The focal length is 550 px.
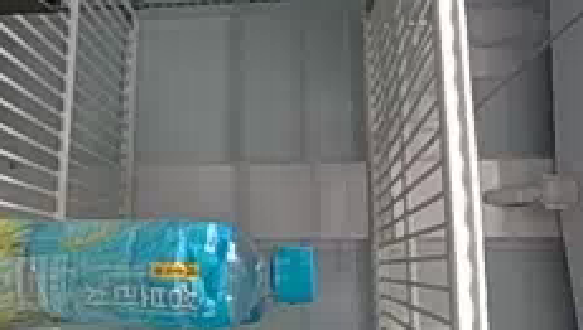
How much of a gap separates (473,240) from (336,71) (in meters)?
0.41

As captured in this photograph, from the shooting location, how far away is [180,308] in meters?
0.28

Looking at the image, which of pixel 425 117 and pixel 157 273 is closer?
pixel 157 273

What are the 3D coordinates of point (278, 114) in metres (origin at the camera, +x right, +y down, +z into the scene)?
(-0.016, -0.058, 0.636)

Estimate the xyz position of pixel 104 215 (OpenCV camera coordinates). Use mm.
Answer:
(-195, 53, 559)

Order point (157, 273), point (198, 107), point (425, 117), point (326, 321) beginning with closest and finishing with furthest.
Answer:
point (157, 273) → point (425, 117) → point (326, 321) → point (198, 107)

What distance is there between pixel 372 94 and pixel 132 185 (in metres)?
0.28

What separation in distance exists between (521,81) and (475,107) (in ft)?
0.20

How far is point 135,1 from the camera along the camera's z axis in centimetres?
62.8

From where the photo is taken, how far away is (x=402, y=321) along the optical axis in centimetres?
48.6

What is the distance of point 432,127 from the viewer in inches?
13.07

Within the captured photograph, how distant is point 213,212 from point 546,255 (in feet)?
1.18

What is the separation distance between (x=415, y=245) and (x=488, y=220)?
0.745ft

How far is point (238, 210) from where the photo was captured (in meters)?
0.61

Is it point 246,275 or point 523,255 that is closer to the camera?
point 246,275

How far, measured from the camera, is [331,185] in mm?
607

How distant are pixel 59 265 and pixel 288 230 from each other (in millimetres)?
339

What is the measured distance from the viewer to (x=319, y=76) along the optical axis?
2.109 ft

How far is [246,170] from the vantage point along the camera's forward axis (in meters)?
0.61

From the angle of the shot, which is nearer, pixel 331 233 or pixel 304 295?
pixel 304 295

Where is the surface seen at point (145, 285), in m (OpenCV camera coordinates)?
(-0.076, 0.063, 0.281)

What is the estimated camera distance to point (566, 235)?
570 millimetres

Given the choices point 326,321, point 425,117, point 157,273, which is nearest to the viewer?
point 157,273
